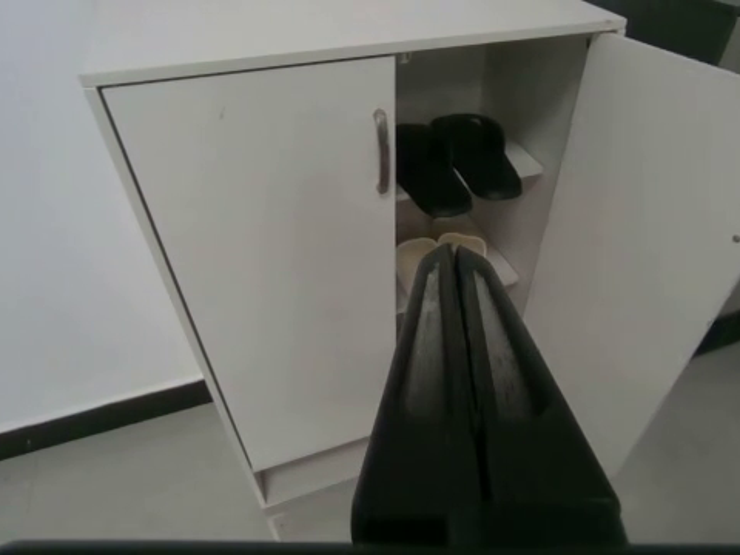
Which is nearer in depth, the spot at (42, 454) or the spot at (435, 153)?
A: the spot at (42, 454) B: the spot at (435, 153)
B
Which is nearer in depth, the spot at (25, 494) or the spot at (341, 275)?
A: the spot at (341, 275) B: the spot at (25, 494)
A
Which is nearer in depth, the spot at (686, 276) or the spot at (117, 116)?
A: the spot at (117, 116) B: the spot at (686, 276)
A
If I'm looking through this camera, how far away is the spot at (343, 239)?
A: 0.63m B: 0.35m C: 1.16m
A
